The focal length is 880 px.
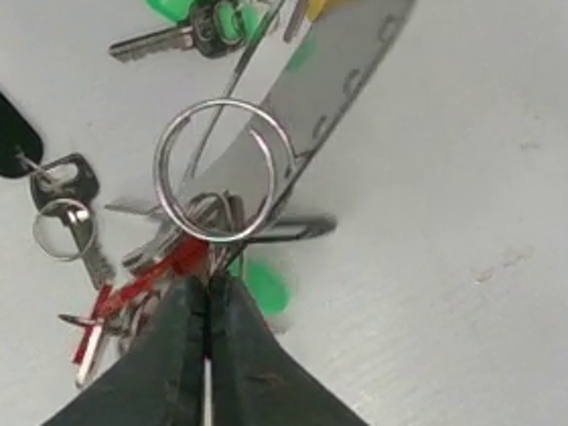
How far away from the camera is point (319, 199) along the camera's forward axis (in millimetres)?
327

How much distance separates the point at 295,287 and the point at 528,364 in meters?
0.087

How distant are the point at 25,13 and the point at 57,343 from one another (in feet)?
0.423

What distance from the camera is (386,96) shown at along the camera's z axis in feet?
1.096

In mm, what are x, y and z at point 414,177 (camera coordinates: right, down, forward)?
(48, -13, 330)

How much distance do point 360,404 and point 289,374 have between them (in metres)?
0.224

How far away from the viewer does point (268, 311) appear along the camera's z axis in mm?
321

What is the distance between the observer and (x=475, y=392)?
0.319 meters

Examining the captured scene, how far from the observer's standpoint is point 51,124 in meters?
0.329

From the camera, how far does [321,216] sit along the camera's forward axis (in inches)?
12.85

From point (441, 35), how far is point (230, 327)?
247mm

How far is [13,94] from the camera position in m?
0.330

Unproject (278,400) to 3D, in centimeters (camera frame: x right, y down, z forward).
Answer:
(-0.1, 1.9, 9.2)

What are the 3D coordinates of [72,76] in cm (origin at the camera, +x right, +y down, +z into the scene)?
(-8.2, -5.3, 33.1)

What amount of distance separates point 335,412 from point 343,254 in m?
0.235

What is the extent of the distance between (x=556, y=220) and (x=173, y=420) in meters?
0.268

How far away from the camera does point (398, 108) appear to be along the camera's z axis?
334 mm

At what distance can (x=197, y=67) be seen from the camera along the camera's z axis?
33.4 cm
